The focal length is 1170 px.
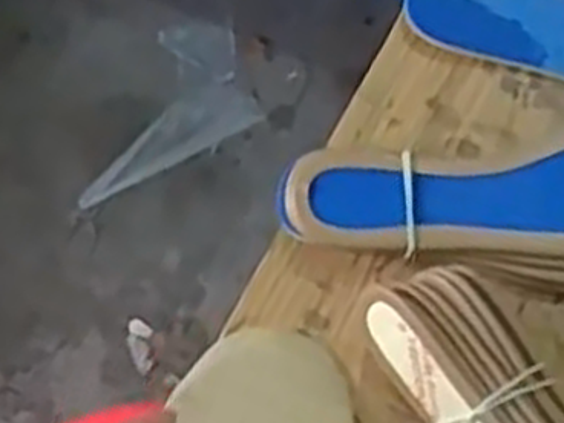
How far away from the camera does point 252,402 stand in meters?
0.61

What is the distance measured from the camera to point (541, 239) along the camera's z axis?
0.61 meters

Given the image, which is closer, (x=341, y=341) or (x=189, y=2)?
(x=341, y=341)

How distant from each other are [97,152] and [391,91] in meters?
0.79

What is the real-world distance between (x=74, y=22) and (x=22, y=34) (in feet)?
0.23

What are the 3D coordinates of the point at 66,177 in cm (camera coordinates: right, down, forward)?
(-25.6, -4.2, 140.5)

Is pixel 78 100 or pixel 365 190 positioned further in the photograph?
pixel 78 100

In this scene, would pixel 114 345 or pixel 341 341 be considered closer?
pixel 341 341

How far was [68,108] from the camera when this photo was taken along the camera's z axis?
140.2 centimetres

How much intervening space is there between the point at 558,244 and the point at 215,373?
19.2 centimetres

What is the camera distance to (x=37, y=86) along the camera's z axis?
141.4 cm

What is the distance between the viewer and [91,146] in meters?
1.41

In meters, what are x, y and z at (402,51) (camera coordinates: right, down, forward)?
(0.070, -0.093, 0.673)

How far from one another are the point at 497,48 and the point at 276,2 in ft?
2.83

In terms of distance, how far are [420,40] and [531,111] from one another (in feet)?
0.25

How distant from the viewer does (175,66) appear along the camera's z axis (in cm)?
145.7

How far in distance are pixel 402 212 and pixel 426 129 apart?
0.225 ft

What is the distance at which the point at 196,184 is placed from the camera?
1417 mm

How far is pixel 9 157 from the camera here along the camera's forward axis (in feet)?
4.63

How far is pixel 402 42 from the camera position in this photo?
2.213ft

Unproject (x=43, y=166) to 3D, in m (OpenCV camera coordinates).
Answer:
(-0.283, -0.054, 1.404)
